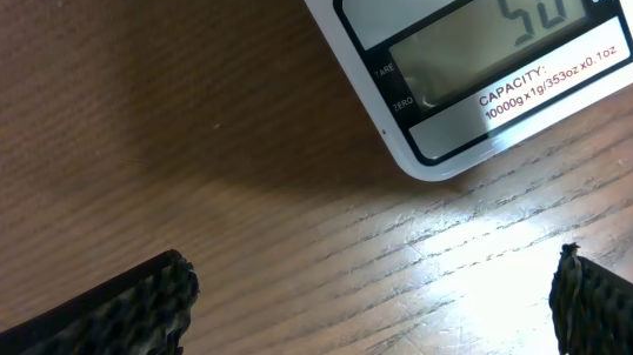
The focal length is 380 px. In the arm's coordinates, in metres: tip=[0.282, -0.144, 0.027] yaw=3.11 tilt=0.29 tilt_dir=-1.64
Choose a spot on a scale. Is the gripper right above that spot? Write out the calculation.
Scale: pixel (490, 27)
Going straight down, the gripper lands at: (370, 222)
Gap right in the image: about 0.031 m
Gap up in the image: about 0.064 m
Image right, in the arm's axes = (cos(yaw), sin(yaw)) = (cos(3.11), sin(3.11)) = (-1.000, 0.032)
Image up, in the arm's axes = (-sin(yaw), cos(yaw)) = (-0.032, -1.000)
Move = gap right * image right + gap up * image up = 0.031 * (-1.000, 0.032) + 0.064 * (-0.032, -1.000) = (-0.033, -0.063) m
New position = tip + move = (0.282, -0.144) + (-0.033, -0.063) = (0.249, -0.207) m
Distance to move = sqrt((-0.033)^2 + (-0.063)^2) = 0.071 m
Lined up (within 0.02 m)? 0.071 >= 0.02, so no
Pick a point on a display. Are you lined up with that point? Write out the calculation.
Display: pixel (513, 19)
Going straight down, the gripper lands at: (370, 222)
Gap right in the image: about 0.037 m
Gap up in the image: about 0.066 m
Image right, in the arm's axes = (cos(yaw), sin(yaw)) = (cos(3.11), sin(3.11)) = (-1.000, 0.032)
Image up, in the arm's axes = (-sin(yaw), cos(yaw)) = (-0.032, -1.000)
Move = gap right * image right + gap up * image up = 0.037 * (-1.000, 0.032) + 0.066 * (-0.032, -1.000) = (-0.039, -0.065) m
New position = tip + move = (0.282, -0.144) + (-0.039, -0.065) = (0.243, -0.209) m
Distance to move = sqrt((-0.039)^2 + (-0.065)^2) = 0.076 m
Lined up (within 0.02 m)? 0.076 >= 0.02, so no
